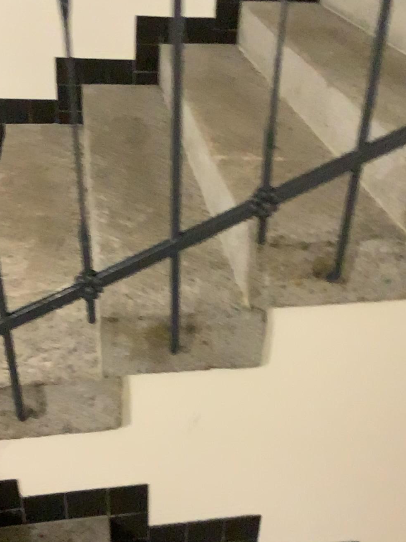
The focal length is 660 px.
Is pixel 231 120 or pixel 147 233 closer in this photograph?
pixel 147 233

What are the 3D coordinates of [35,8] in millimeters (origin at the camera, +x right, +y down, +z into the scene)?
(-603, -944, 2386)

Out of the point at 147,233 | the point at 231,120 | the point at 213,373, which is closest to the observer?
the point at 213,373

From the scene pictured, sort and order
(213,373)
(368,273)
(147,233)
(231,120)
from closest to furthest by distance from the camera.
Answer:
(368,273) → (213,373) → (147,233) → (231,120)

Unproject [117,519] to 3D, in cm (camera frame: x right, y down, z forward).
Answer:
(-21, 62, 162)

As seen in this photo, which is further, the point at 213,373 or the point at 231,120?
the point at 231,120

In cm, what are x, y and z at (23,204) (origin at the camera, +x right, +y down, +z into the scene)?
(-55, -20, 199)

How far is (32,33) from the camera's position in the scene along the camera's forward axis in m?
2.42

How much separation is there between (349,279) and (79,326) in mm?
596

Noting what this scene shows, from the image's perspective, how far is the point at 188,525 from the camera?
66.3 inches

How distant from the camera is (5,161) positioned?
2271mm

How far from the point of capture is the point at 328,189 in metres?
1.30

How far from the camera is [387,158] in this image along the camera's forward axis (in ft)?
4.52

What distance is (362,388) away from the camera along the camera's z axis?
1524mm

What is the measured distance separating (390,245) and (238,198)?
0.39 metres

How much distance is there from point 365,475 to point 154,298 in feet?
2.61

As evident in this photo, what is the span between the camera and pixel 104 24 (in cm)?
246

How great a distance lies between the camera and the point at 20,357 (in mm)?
1381

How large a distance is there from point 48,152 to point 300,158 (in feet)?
3.62

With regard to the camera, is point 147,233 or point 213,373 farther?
point 147,233

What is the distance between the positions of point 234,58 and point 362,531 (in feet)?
5.21

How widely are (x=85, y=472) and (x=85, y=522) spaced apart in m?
0.16

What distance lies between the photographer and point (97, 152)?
6.64ft
